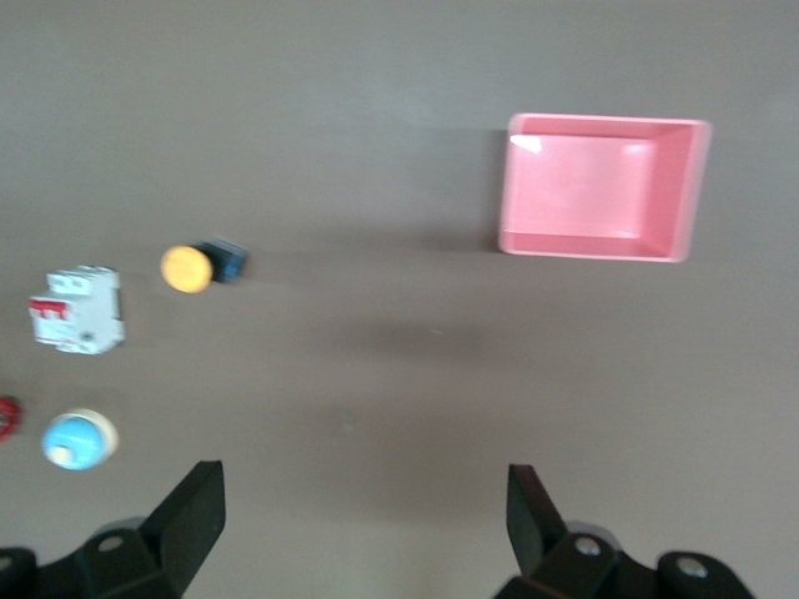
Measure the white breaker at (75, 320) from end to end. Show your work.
Physical size ≈ 8.0 cm
Edges: (71, 269), (79, 353)
Size in pixels = √((79 − 71)² + (353 − 269)²) = 84 px
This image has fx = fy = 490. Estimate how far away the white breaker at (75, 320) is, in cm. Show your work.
Distance = focal length × physical size ÷ size in pixels = 490 × 8.0 ÷ 84 = 46.7 cm
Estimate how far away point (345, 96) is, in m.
0.437
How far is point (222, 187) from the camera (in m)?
0.463
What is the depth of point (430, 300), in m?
0.481
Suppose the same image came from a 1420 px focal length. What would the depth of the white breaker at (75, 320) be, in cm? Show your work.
Distance = focal length × physical size ÷ size in pixels = 1420 × 8.0 ÷ 84 = 135.2 cm
